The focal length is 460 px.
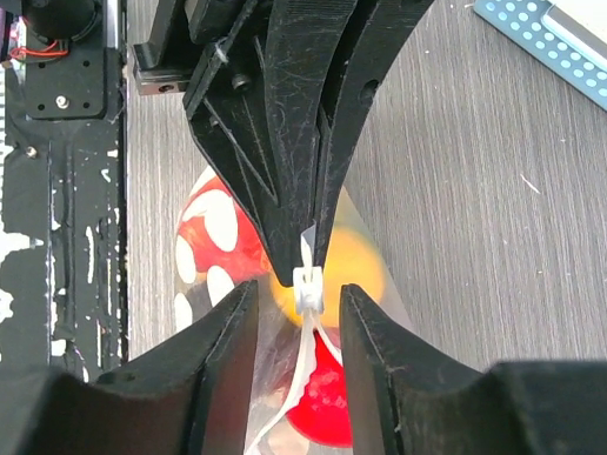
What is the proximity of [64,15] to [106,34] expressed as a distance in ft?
0.149

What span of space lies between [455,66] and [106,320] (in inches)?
15.74

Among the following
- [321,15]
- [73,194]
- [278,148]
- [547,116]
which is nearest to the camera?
[321,15]

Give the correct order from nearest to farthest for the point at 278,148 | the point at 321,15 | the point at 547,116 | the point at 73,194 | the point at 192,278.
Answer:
the point at 321,15 < the point at 278,148 < the point at 192,278 < the point at 73,194 < the point at 547,116

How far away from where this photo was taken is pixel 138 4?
0.442 meters

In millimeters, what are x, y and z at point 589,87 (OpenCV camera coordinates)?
(269, -132, 432)

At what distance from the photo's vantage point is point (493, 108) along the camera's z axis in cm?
44.2

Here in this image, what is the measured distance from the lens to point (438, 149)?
0.434 m

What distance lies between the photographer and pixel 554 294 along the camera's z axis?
0.420 meters

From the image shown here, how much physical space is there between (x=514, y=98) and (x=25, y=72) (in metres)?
0.460

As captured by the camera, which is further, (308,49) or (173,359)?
(308,49)

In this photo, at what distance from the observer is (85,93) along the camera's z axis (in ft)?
1.376

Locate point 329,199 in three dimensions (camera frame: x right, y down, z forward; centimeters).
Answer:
(1.0, -1.0, 16.8)

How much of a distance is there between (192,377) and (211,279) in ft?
0.591

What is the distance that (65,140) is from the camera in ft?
1.374

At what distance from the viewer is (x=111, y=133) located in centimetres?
42.2

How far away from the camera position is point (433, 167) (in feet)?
1.416

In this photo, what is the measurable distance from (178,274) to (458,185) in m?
0.274

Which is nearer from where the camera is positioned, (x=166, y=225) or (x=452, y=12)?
(x=166, y=225)

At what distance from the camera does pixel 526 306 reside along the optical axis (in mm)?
417

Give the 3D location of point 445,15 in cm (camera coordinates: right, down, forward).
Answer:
(13.9, -20.7, 45.3)

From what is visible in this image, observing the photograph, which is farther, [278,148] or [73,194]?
[73,194]

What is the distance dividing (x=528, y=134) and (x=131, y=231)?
381 mm
